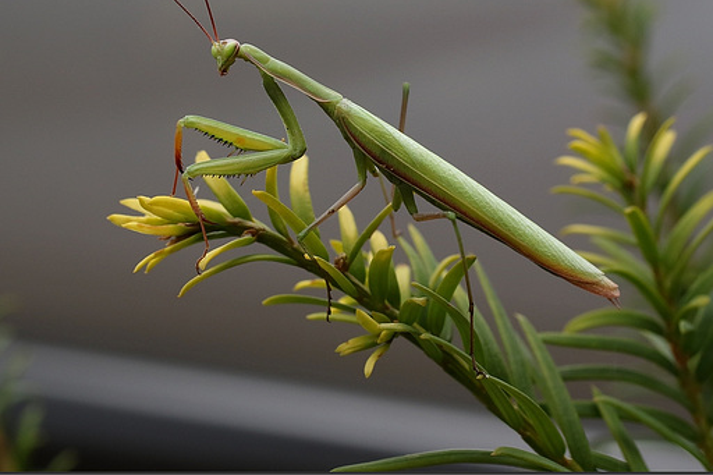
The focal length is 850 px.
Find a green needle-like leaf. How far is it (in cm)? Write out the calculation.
Position in the image: (436, 460)
Edges: (333, 471), (564, 468)
Size in the image = √((564 - 333)² + (471 - 468)²) = 231 px
Actual size ≈ 3.1 cm
Distance = focal length × actual size / size in the image = 850 × 3.1 / 231 = 11.4 cm
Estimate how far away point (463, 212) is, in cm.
15.8
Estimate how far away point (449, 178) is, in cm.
16.1
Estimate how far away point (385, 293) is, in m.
0.12
